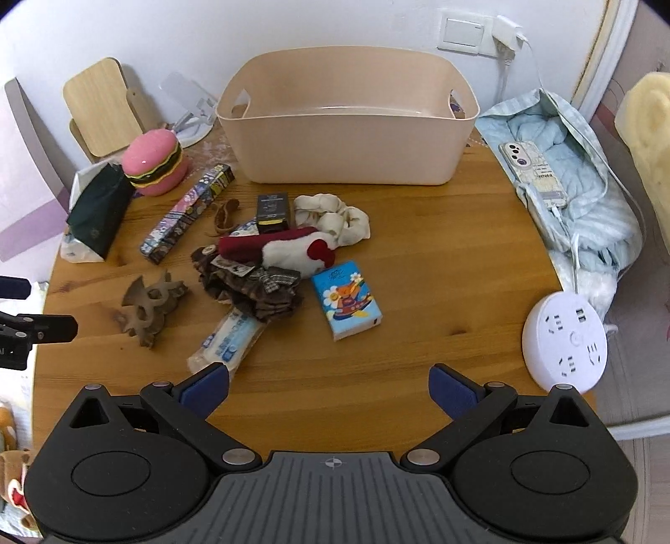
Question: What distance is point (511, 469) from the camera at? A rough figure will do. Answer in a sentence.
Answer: The distance between the lens and point (511, 469) is 0.04 m.

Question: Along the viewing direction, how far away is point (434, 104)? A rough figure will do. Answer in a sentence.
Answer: Looking through the camera, point (434, 104) is about 0.35 m away.

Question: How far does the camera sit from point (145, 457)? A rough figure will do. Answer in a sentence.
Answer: Point (145, 457) is at a depth of 0.04 m.

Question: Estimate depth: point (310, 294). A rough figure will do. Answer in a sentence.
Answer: The range from the camera to point (310, 294) is 0.26 m.

